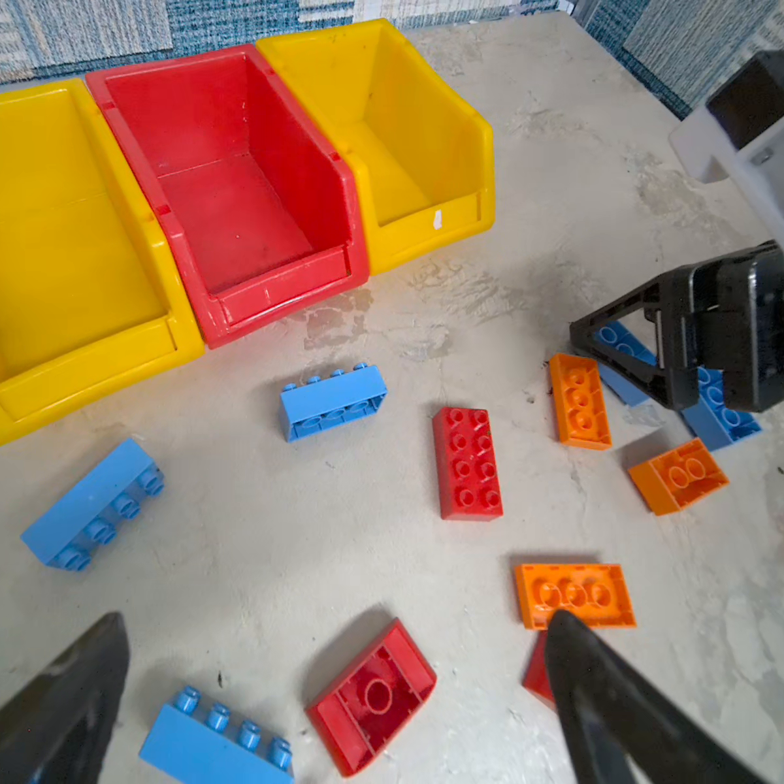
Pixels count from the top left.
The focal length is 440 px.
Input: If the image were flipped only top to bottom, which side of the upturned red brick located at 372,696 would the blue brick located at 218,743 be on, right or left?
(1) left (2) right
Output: (1) left
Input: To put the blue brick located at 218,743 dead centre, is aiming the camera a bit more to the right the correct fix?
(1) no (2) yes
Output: (1) no
